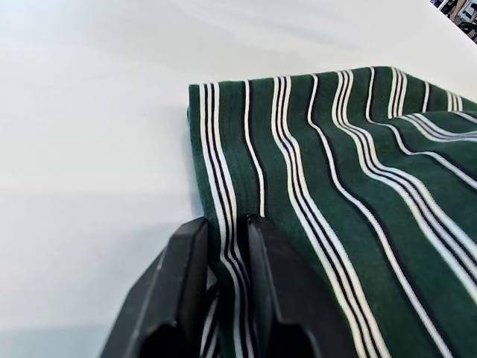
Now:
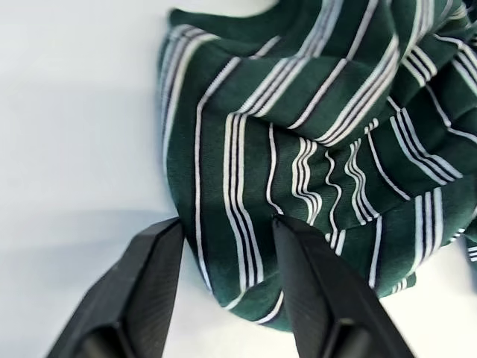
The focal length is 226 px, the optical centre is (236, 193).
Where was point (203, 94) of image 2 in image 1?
moved
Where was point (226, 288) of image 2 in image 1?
moved
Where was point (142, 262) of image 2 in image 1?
on the gripper
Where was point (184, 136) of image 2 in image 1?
moved
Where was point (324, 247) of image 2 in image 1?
on the gripper
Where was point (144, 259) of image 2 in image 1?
on the gripper
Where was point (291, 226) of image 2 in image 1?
on the gripper
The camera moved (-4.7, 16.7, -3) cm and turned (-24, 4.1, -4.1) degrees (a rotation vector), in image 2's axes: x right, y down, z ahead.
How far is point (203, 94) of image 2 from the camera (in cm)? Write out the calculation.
In image 1: it moved, so can't triangulate
Depth: about 9.8 cm
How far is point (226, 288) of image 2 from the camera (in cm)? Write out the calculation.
In image 1: it moved, so can't triangulate
Depth: about 9.6 cm
